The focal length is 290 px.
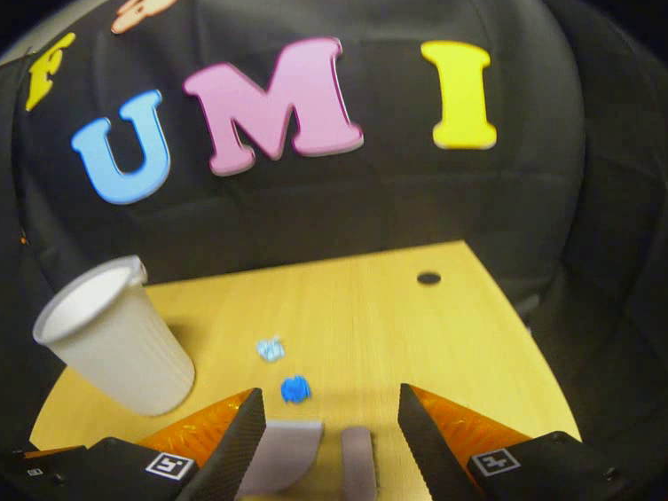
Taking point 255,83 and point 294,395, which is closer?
point 294,395

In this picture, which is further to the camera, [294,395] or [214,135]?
[214,135]

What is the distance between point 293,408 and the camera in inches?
12.52

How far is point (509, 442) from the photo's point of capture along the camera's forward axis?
0.068 meters

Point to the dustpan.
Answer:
(281,466)

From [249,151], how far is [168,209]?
278mm

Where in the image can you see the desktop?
(466,347)

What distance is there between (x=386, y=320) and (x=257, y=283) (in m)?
0.329

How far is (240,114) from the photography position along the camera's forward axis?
50.7 cm

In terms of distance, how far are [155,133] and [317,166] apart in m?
0.401

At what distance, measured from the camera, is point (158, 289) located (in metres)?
0.725

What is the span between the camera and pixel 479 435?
7.9 centimetres

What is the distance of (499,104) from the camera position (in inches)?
18.53

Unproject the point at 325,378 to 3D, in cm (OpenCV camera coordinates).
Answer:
(-1.1, 20.2, 36.2)

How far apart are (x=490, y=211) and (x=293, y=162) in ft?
1.546

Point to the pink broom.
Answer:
(359, 480)

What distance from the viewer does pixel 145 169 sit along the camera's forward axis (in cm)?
56.7

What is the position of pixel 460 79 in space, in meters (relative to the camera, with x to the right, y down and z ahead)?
(0.265, -0.414, 0.449)

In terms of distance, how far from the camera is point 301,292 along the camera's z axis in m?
0.574
